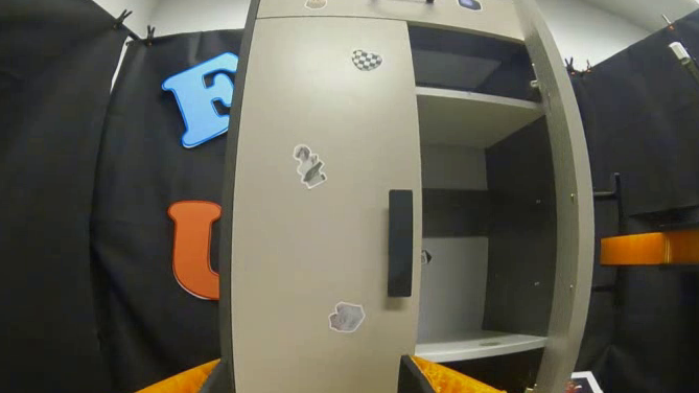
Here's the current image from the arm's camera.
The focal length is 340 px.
1. How far away from the viewer does pixel x=209, y=330 sit?
(A) 1.528 m (B) 0.388 m (C) 0.770 m
C
2. Estimate the real-world distance between pixel x=223, y=8 and pixel x=209, y=330.
(A) 1.611 m (B) 0.737 m (C) 0.337 m (D) 3.521 m
A
3. Which of these two is further from the camera: pixel x=216, y=31, pixel x=487, y=324?
(A) pixel x=487, y=324 (B) pixel x=216, y=31
B
4. Estimate depth: pixel x=301, y=96.
(A) 0.686 m (B) 0.431 m (C) 0.170 m (D) 0.271 m
B
5. What is the distance between pixel x=487, y=324 and pixel x=587, y=197, measured point to point?
(A) 0.697 m (B) 0.445 m
B
6. which one closer to camera, pixel x=587, y=197 or pixel x=389, y=40?
(A) pixel x=587, y=197 (B) pixel x=389, y=40
A
7. How much distance separates the camera from pixel x=223, y=8?
(A) 0.764 m (B) 4.133 m (C) 1.341 m (D) 2.354 m
C
